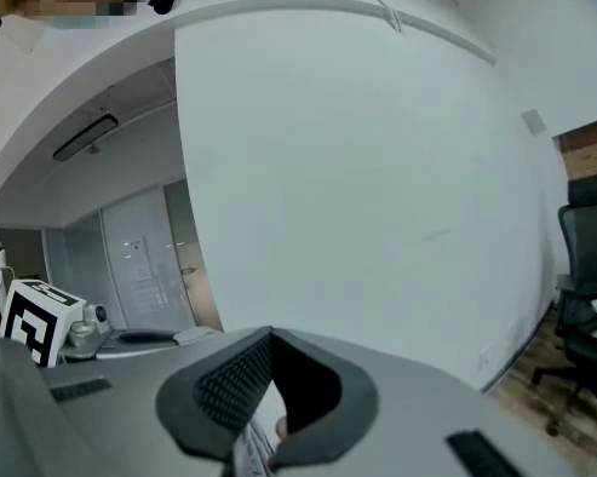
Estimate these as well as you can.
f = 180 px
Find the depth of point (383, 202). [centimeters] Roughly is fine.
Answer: About 49 cm
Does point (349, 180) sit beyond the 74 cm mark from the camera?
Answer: Nope
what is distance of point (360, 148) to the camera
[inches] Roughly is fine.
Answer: About 19 in
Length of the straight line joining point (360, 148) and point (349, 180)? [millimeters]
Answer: About 111 mm
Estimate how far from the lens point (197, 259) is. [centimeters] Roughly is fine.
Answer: About 224 cm
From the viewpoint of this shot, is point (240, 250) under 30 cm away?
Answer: Nope
